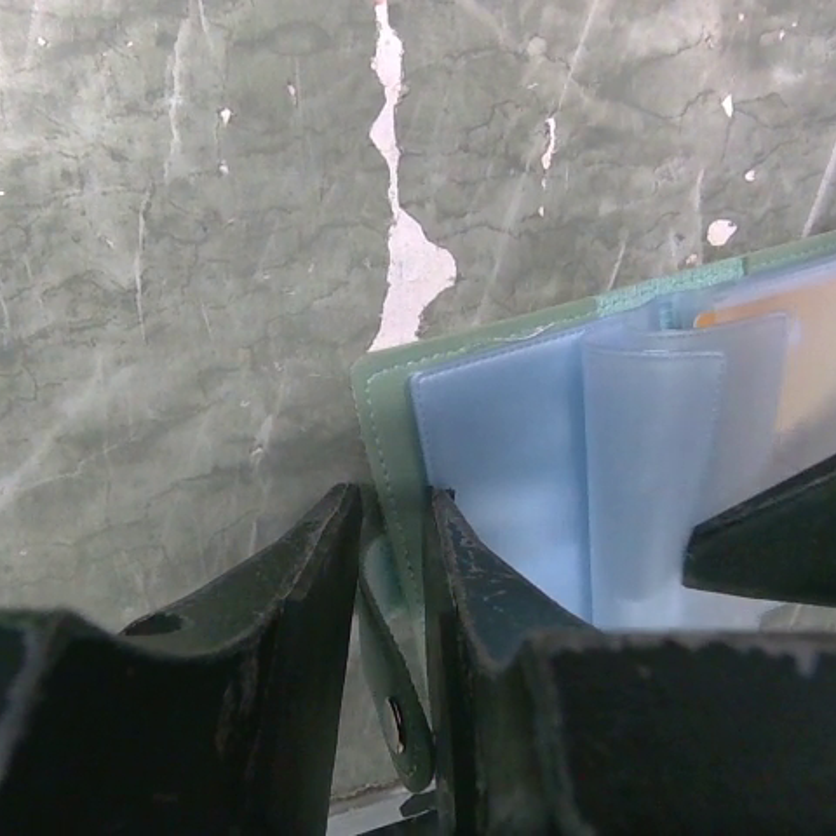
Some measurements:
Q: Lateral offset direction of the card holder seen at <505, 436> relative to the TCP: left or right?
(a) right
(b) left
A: a
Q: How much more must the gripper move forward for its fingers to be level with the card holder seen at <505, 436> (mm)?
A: 17 mm.
